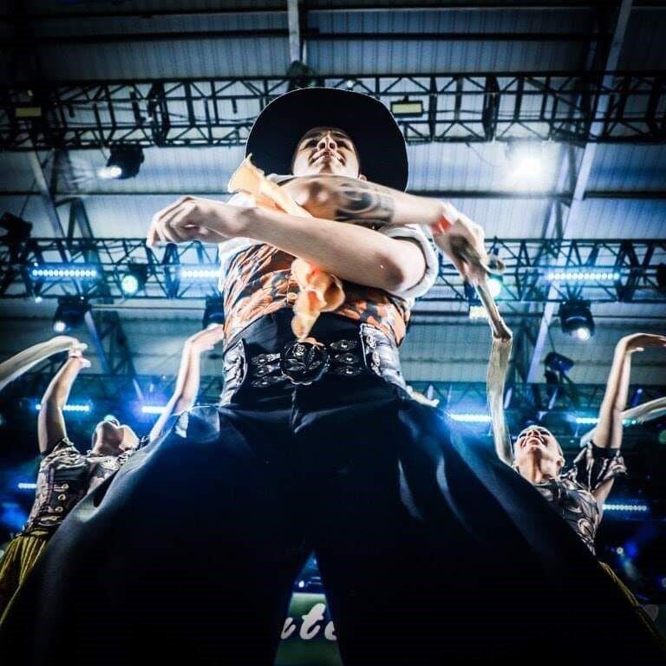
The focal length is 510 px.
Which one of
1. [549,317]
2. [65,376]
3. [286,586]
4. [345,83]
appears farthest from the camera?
[549,317]

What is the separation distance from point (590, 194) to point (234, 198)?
9.02 m

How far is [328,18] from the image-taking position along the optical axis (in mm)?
7879

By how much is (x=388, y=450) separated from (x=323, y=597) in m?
5.00

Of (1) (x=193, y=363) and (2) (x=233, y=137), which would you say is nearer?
(1) (x=193, y=363)

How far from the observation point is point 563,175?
8570mm

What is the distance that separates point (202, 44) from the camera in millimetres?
8188

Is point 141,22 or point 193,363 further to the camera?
point 141,22

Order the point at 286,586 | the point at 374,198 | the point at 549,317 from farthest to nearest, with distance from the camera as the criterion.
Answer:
the point at 549,317 > the point at 374,198 > the point at 286,586

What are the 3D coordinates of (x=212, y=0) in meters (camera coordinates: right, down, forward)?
(-1.85, -5.07, 7.82)

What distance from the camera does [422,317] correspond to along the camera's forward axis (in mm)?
10539

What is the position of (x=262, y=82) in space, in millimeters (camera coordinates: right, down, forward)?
(-1146, -4056, 8312)

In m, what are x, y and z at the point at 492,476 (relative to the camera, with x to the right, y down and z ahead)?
(0.24, 0.22, 0.79)

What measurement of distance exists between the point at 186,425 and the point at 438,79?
31.2 feet

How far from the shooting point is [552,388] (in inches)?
395

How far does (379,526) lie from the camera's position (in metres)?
0.79

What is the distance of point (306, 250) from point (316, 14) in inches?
329

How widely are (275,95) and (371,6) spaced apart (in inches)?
78.9

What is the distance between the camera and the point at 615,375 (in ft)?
9.40

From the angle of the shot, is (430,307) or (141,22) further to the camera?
(430,307)

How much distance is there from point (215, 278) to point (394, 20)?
4959mm

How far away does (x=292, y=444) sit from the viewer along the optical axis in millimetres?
884

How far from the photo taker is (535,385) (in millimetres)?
10086
